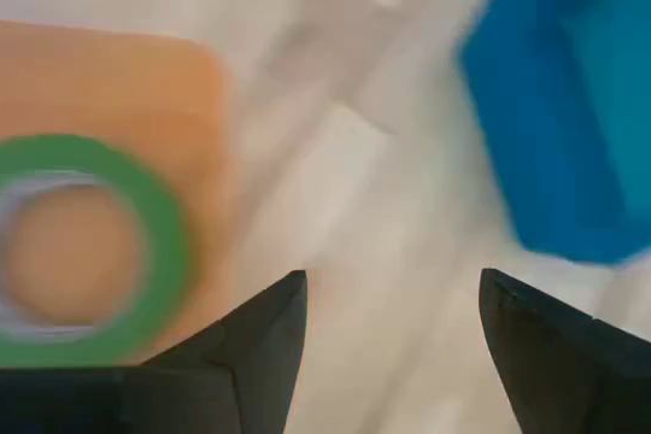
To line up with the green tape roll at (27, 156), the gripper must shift left.
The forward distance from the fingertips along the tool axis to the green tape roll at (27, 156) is 9.1 centimetres.
